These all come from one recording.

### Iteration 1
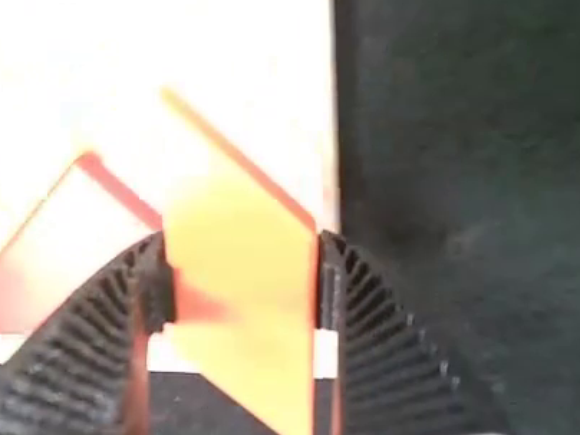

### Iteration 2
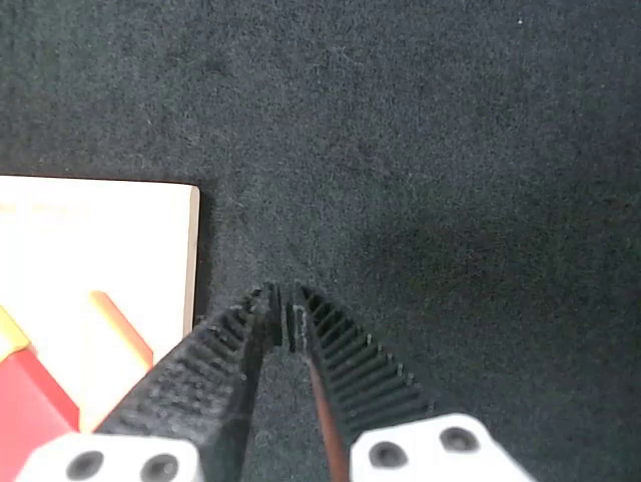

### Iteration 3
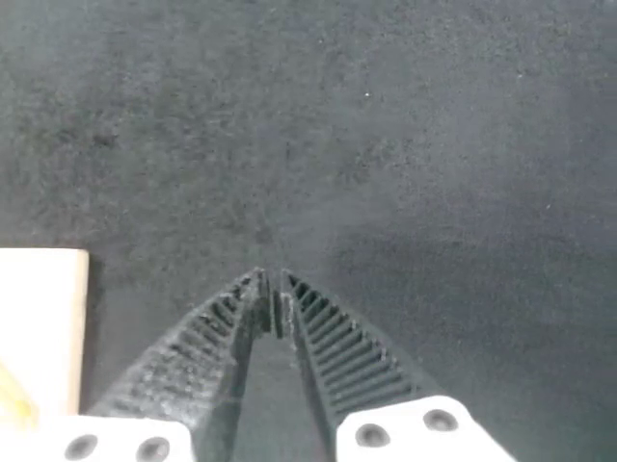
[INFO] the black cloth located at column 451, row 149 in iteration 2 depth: 15.3cm
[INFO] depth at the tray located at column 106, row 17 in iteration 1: 14.8cm
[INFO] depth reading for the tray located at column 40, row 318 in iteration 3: 15.9cm
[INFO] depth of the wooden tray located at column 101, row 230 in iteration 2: 16.3cm
